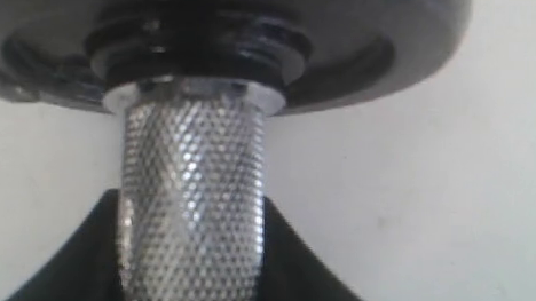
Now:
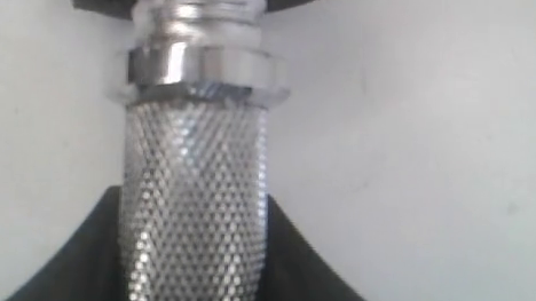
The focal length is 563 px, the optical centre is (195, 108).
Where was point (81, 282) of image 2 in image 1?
on the gripper
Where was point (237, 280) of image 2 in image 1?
moved
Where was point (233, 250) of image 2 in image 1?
moved
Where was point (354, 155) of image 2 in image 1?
hidden
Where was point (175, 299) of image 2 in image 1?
moved
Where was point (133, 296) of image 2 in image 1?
moved
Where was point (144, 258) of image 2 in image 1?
moved
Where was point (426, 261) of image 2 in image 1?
out of view
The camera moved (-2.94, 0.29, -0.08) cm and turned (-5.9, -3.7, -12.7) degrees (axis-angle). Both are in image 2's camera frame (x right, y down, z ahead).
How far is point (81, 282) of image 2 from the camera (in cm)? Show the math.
Match in image 1: it moves with the camera, so can't triangulate
Estimated depth ≈ 8.1 cm
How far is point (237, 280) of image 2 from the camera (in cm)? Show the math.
Match in image 1: it moved, so can't triangulate
Estimated depth ≈ 8.0 cm
